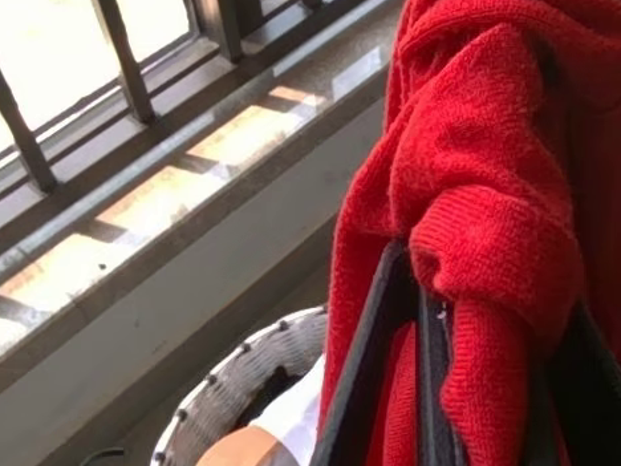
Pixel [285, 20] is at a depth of 41.4 inches.
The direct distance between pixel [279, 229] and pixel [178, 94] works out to 8.4 inches.
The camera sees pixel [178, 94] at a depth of 38.7 inches.
